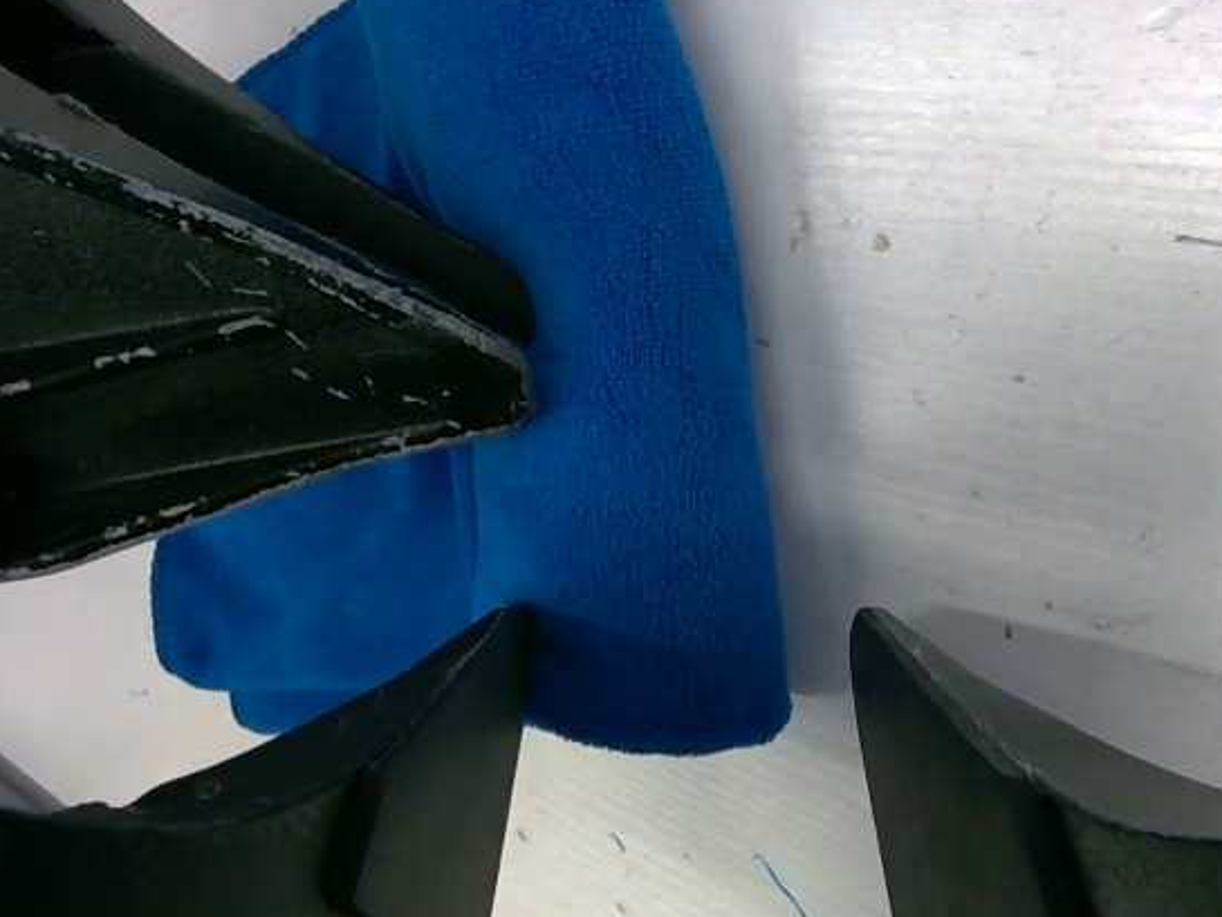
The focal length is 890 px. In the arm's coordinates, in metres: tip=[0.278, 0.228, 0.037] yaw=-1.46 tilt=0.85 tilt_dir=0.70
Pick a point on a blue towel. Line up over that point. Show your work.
Blue towel: at (523, 104)
Going straight down, the gripper lands at: (689, 629)
Error right in the image ≈ -0.023 m
Error up in the image ≈ 0.084 m
Image right, in the arm's axes = (cos(yaw), sin(yaw)) = (cos(-1.46), sin(-1.46)) = (0.111, -0.994)
Image up, in the arm's axes = (-sin(yaw), cos(yaw)) = (0.994, 0.111)
Move = error right × image right + error up × image up = -0.023 × (0.111, -0.994) + 0.084 × (0.994, 0.111) = (0.081, 0.032) m
Target = tip + move = (0.278, 0.228) + (0.081, 0.032) = (0.359, 0.260) m
Length of the move = √(0.081² + 0.032²) = 0.087 m
Lined up to begin with (within 0.02 m)? 0.087 ≥ 0.02, so no
